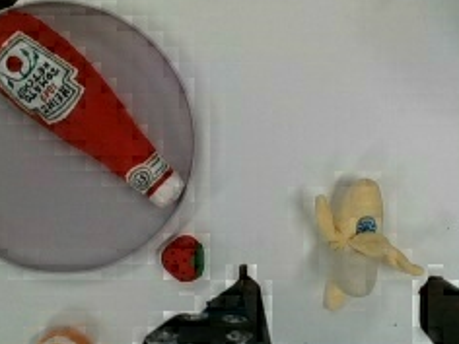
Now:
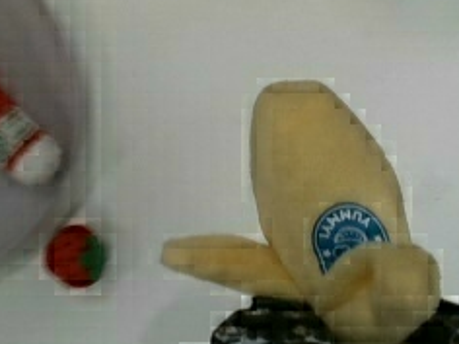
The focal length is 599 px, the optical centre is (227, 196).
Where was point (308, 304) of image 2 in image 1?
on the gripper
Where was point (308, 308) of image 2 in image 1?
on the gripper
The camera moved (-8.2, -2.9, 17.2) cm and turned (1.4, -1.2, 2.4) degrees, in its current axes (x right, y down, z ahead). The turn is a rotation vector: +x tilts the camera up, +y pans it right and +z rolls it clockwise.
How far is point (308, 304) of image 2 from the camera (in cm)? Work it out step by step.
In image 1: it moves with the camera, so can't triangulate
Depth by eye ≈ 15.3 cm
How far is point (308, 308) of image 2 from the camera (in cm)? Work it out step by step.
In image 1: it moves with the camera, so can't triangulate
Depth by eye ≈ 14.8 cm
